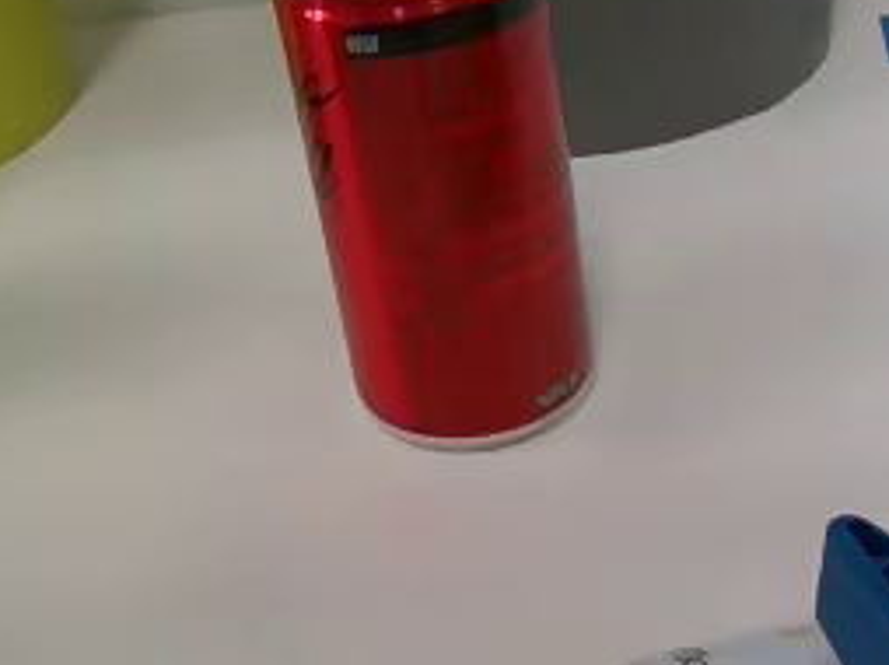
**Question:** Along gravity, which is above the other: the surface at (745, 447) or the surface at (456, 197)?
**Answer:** the surface at (456, 197)

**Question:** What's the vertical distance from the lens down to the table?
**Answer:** about 178 millimetres

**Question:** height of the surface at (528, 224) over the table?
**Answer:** about 48 millimetres

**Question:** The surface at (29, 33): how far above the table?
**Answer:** about 36 millimetres

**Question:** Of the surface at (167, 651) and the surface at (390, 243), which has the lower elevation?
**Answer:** the surface at (167, 651)

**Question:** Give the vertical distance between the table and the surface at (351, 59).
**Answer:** about 89 millimetres

